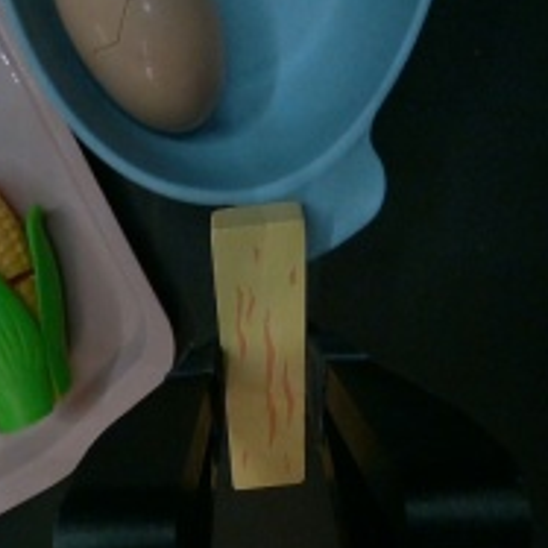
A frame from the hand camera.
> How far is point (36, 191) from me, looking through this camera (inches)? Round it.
Looks like 7in.
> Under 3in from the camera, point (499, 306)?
No.
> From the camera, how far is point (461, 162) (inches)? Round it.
Maybe 7in.
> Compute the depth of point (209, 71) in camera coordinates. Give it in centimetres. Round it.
14cm.
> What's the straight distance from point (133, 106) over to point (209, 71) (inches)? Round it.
Looks like 1in.
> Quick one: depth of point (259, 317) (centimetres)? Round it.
12cm or so.
